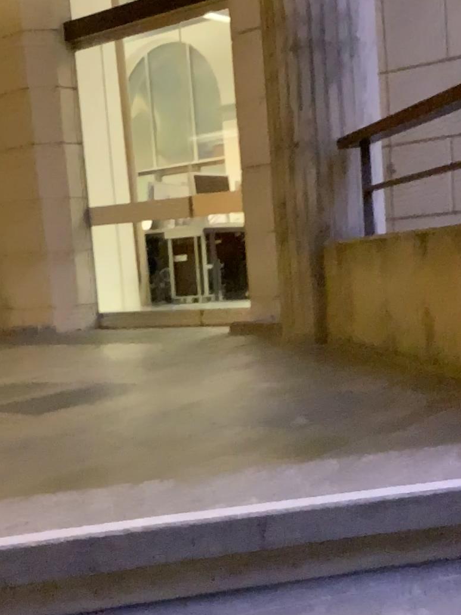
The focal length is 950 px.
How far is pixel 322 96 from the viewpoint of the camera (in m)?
4.39

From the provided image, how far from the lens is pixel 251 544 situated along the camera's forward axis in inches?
67.6

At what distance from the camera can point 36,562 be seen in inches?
64.0

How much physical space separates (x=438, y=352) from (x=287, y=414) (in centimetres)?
79

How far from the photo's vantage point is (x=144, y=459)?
2.18 meters

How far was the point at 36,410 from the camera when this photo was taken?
10.0 ft

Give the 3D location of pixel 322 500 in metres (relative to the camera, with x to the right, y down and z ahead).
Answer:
(0.17, 0.36, 1.75)

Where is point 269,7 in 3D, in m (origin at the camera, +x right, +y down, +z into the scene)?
(0.18, -1.42, 4.60)

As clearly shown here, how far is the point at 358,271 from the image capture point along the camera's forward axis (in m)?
3.99

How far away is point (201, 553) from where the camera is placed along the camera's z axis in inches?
66.8

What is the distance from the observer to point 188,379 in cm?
353

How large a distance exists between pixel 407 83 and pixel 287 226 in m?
1.11

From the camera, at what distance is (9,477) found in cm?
209

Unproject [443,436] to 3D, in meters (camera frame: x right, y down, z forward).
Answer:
(0.50, 0.30, 2.21)
